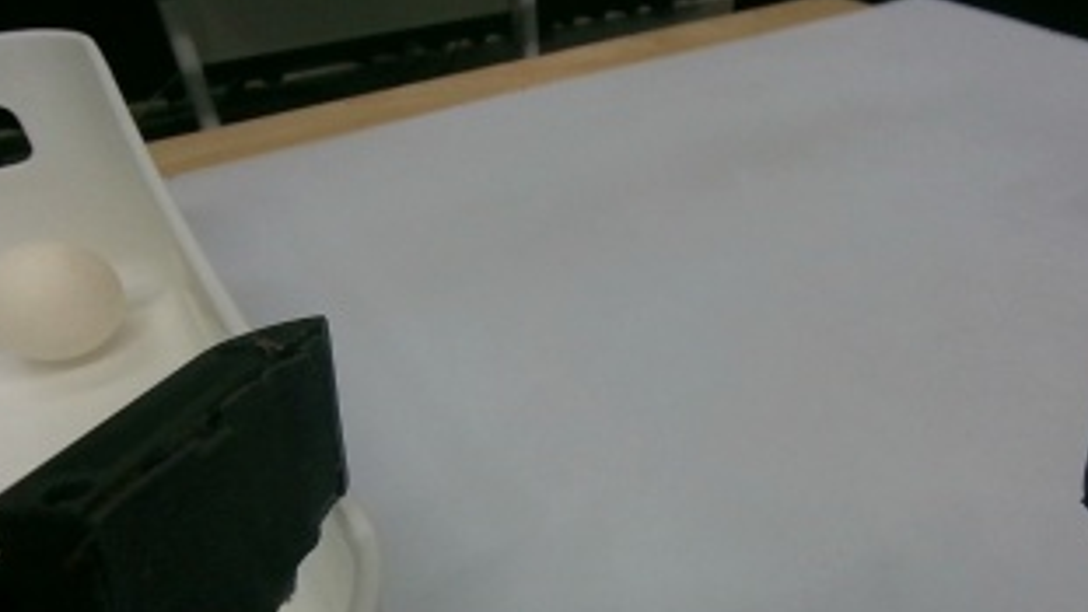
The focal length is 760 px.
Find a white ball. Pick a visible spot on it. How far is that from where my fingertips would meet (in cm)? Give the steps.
Where the fingertips would meet: pixel (712, 365), depth ~ 11.2 cm
White ball: pixel (47, 292), depth ~ 25.2 cm
Forward = object depth - fingertip depth = 25.2 - 11.2 = 14.0 cm
Right of the fingertips ~ -20.9 cm
Down from the fingertips ~ -1.6 cm
Straight-line distance = sqrt(forward**2 + right**2 + down**2) = sqrt(14.0**2 + (-20.9)**2 + (-1.6)**2) = 25.2 cm
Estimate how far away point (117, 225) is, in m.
0.282
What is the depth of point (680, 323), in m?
0.287
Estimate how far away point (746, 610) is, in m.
0.195
